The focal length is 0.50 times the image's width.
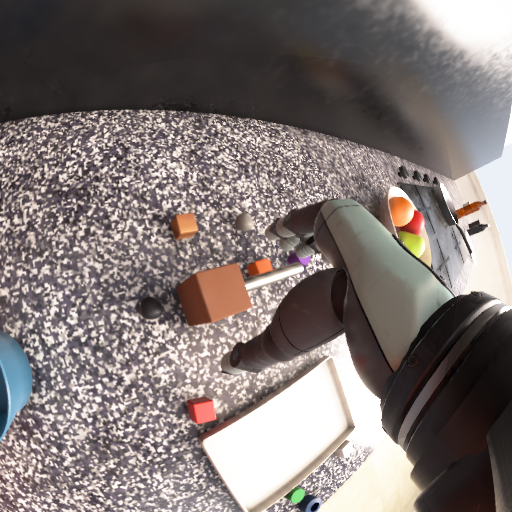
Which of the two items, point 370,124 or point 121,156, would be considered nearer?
point 121,156

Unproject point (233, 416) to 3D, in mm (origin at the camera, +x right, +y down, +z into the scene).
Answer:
(-29, 203, 282)

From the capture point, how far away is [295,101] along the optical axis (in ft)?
1.49

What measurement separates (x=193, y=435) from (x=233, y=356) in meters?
0.19

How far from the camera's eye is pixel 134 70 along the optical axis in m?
0.26

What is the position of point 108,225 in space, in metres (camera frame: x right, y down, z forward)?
(-0.176, -0.036, 0.272)

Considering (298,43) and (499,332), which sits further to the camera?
(298,43)

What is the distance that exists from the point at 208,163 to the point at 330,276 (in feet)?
1.11

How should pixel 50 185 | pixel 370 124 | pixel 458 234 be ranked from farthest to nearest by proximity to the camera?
1. pixel 458 234
2. pixel 370 124
3. pixel 50 185

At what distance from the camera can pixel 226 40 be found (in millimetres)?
265

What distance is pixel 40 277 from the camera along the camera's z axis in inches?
8.28

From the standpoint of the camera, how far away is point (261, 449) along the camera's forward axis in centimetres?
28.0

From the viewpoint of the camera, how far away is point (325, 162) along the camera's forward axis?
571mm

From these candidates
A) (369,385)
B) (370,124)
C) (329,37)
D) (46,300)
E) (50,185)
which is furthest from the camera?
(370,124)

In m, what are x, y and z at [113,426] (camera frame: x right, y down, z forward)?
(-0.154, 0.184, 0.205)

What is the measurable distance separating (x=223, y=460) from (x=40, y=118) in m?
0.53

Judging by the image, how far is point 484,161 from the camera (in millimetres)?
1590

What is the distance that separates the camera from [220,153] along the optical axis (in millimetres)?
400

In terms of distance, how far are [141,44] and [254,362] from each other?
36.6 centimetres

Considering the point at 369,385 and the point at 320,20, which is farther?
the point at 320,20

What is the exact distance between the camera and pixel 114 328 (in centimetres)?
24.4

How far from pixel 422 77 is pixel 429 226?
2.077 ft

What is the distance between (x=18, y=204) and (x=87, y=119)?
162 mm
